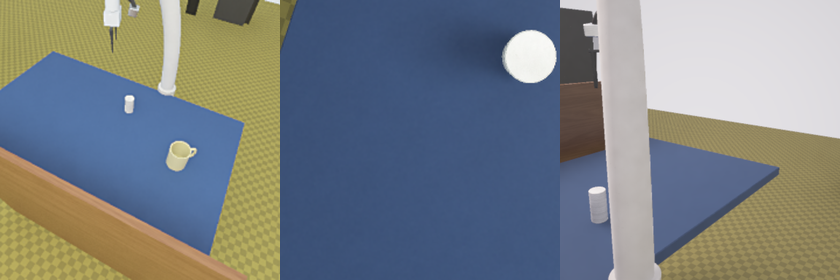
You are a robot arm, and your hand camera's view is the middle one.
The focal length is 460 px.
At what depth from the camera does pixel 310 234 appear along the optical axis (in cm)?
46.0

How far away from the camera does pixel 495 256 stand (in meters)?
0.437

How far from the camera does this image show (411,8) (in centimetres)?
40.9

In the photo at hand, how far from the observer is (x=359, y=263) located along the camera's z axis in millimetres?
459

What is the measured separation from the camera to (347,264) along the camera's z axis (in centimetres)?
46.1

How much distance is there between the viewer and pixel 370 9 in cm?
41.5

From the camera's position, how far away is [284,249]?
0.467 meters

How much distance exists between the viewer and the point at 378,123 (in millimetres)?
432
